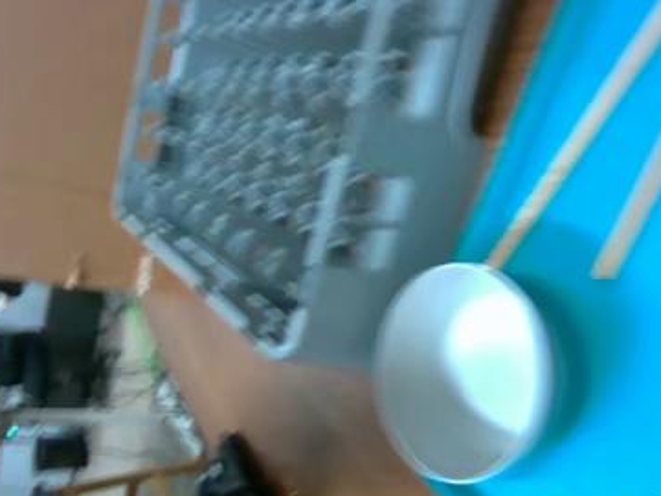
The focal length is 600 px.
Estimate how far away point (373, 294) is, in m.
0.384
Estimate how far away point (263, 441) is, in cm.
59.2
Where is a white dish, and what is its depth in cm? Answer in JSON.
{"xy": [463, 359], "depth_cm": 37.7}
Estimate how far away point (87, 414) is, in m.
3.436
